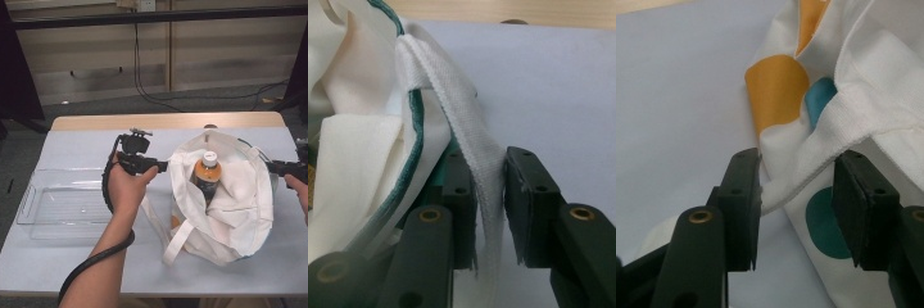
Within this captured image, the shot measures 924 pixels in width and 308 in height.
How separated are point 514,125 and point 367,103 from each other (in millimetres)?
121

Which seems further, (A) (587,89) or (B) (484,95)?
(B) (484,95)

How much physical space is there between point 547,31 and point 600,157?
0.16m

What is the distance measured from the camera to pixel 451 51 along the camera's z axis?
31.7 cm

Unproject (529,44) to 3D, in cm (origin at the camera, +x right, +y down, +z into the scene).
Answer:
(7.1, -11.6, 29.3)

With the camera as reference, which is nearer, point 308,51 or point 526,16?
point 308,51

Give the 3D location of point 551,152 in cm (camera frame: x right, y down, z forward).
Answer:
(6.9, -0.2, 21.7)

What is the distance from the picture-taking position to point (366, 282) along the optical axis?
0.05m

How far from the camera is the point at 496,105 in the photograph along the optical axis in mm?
256

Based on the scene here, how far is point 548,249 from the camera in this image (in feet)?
0.24

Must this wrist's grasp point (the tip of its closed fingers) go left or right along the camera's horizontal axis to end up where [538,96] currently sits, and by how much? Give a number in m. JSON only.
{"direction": "right", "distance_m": 0.059}

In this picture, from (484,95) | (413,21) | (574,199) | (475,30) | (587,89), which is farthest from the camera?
(413,21)

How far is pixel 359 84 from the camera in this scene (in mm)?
182

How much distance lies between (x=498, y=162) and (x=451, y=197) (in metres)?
0.03

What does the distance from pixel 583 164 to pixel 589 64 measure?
108mm

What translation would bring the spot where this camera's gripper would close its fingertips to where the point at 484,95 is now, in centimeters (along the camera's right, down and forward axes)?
(1.2, -6.2, 15.4)

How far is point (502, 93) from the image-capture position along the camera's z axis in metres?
0.26

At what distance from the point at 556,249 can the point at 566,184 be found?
13.9cm

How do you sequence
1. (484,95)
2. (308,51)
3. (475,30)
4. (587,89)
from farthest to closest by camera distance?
(475,30), (484,95), (587,89), (308,51)

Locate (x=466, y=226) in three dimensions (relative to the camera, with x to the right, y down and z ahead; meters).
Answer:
(0.001, 0.019, 0.075)

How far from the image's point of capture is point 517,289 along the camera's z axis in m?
0.17

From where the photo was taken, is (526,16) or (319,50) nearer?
(319,50)

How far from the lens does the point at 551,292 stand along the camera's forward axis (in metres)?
0.17

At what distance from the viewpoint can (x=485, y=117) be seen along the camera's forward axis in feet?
0.82

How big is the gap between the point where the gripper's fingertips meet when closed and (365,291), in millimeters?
69

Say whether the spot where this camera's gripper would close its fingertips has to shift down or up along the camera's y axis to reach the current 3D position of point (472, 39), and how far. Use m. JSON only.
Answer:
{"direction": "up", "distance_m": 0.139}

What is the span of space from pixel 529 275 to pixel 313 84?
0.599 feet
